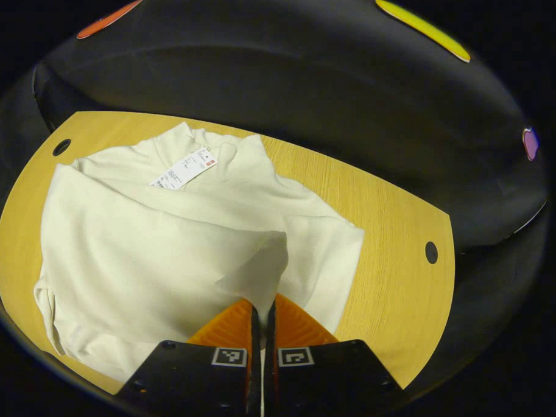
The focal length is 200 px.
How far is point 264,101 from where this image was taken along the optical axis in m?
0.231

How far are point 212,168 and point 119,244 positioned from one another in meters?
0.170

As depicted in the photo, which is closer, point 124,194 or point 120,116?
point 124,194

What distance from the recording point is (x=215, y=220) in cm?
21.9

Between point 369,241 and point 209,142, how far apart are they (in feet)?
1.000

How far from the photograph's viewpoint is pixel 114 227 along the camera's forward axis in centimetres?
17.9

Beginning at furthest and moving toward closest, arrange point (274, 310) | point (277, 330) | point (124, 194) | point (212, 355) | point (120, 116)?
point (120, 116) > point (124, 194) > point (274, 310) > point (277, 330) > point (212, 355)

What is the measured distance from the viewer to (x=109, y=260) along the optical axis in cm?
15.5

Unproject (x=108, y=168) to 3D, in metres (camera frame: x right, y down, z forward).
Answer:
(-0.271, -0.078, 0.218)

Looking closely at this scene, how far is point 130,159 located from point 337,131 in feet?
1.065

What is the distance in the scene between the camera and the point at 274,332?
0.087m

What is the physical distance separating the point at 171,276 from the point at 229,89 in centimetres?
27.3

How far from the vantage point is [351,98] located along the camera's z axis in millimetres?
196

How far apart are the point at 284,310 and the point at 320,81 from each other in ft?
0.864

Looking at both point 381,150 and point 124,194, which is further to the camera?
point 381,150

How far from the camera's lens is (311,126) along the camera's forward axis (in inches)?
10.50

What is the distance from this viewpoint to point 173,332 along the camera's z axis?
0.141 metres

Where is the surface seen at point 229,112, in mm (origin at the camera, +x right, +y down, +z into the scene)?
(-73, -170, 262)

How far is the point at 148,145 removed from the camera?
0.811 ft

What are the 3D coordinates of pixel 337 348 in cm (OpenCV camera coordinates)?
(2.8, 7.0, 6.3)

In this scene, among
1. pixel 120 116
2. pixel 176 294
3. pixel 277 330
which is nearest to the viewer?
pixel 277 330

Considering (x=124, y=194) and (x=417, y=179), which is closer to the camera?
(x=124, y=194)

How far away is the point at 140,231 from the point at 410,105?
1.242 feet
